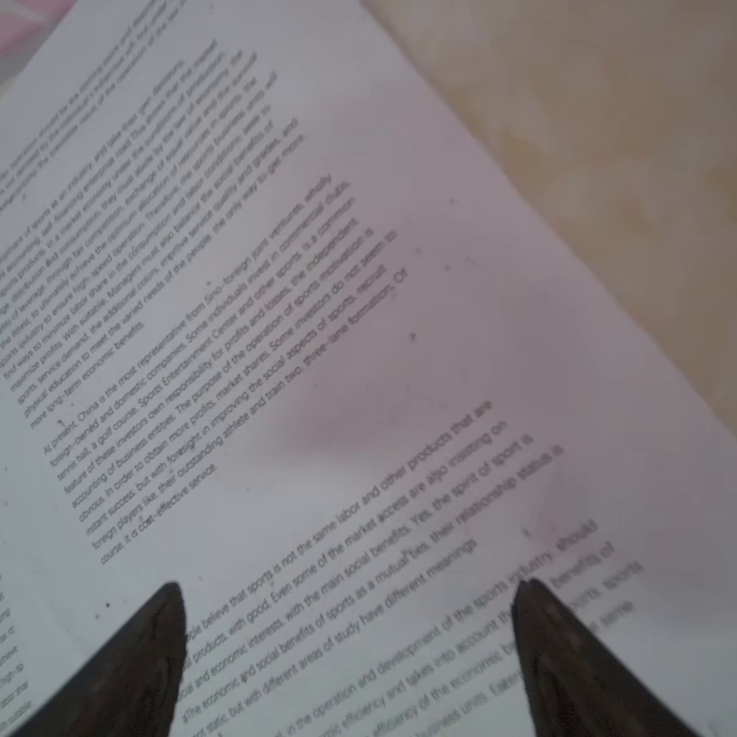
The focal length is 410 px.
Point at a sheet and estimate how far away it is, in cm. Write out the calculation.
Position in the image: (296, 385)
Edges: (87, 651), (559, 241)
Size in the image = √((559 − 87)² + (651 − 241)²) = 625 px
Physical size ≈ 20.8 cm
Depth = focal length × physical size / size in the image = 410 × 20.8 / 625 = 13.6 cm
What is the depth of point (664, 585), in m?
0.106
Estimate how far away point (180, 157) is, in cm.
14.9
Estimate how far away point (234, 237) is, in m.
0.142
